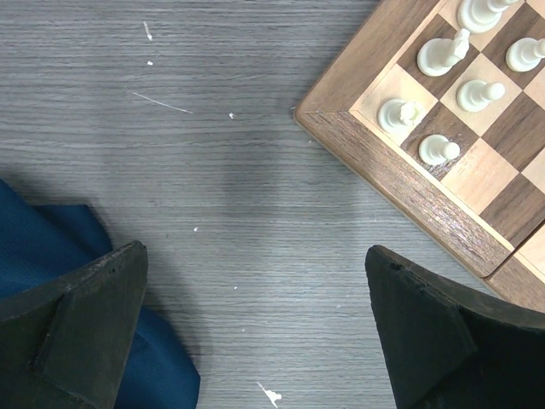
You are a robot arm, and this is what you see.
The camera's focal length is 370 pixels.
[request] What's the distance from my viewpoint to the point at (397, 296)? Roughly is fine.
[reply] Approx. 12 centimetres.
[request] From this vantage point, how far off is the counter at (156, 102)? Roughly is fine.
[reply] Approx. 22 centimetres.
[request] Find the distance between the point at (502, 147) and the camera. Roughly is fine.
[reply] Approx. 20 centimetres.
